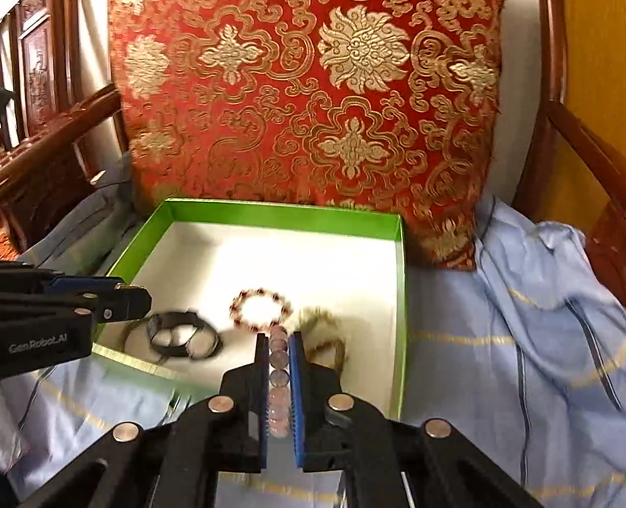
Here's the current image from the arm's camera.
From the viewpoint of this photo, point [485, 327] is 0.289 meters away.
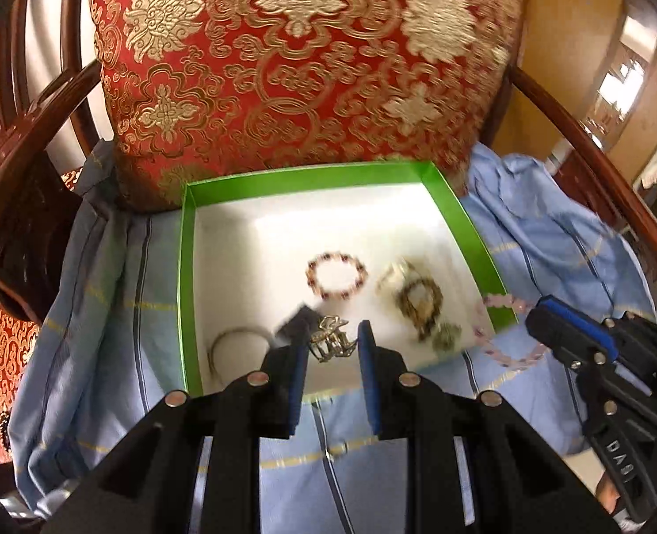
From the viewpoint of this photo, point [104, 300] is 0.189 meters away.
